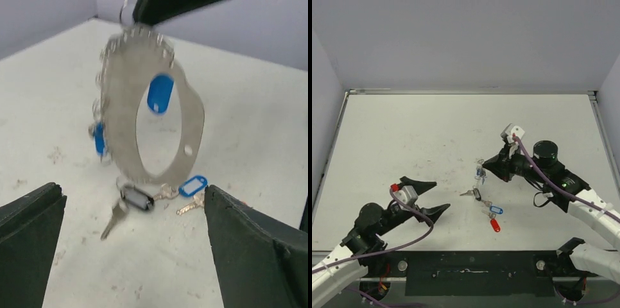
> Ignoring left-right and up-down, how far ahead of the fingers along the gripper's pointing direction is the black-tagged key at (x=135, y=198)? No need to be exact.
Roughly 10cm.
